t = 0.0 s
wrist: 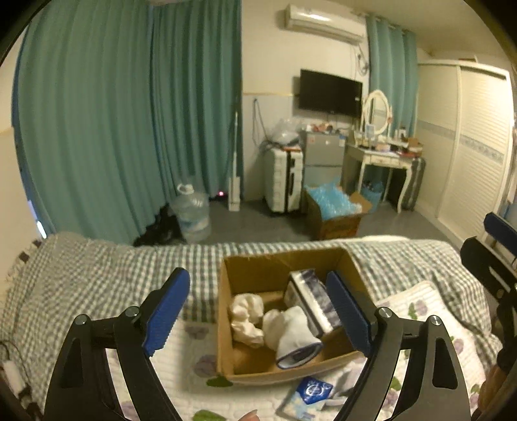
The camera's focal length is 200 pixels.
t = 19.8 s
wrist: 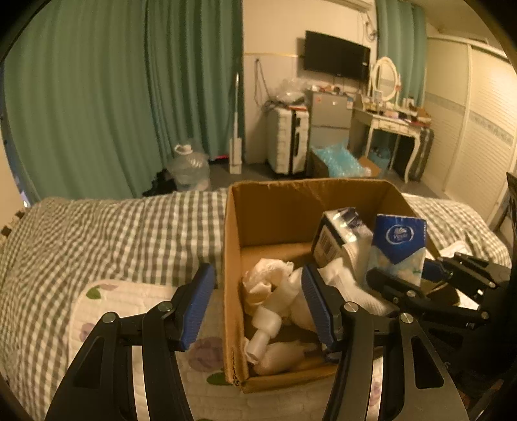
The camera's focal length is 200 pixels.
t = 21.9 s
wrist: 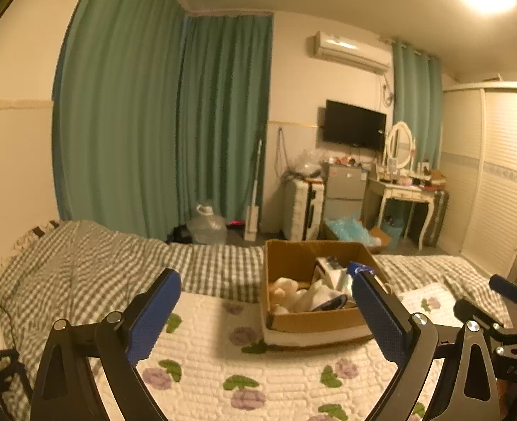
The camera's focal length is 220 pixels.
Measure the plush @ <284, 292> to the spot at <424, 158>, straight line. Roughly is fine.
About 268 cm, straight-line.

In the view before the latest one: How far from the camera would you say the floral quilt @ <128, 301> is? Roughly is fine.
Around 20 cm.

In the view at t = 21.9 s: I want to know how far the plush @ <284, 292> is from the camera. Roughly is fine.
It's about 37 cm away.

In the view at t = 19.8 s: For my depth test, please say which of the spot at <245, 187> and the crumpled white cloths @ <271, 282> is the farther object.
The spot at <245, 187>, I'd say.

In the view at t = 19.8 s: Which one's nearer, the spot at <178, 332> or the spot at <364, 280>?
The nearer one is the spot at <178, 332>.

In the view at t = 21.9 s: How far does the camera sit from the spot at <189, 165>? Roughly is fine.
About 216 cm.

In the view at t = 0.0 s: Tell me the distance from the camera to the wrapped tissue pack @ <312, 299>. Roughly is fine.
Roughly 27 cm from the viewpoint.

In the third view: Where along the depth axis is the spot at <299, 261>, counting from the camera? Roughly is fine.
45 cm.

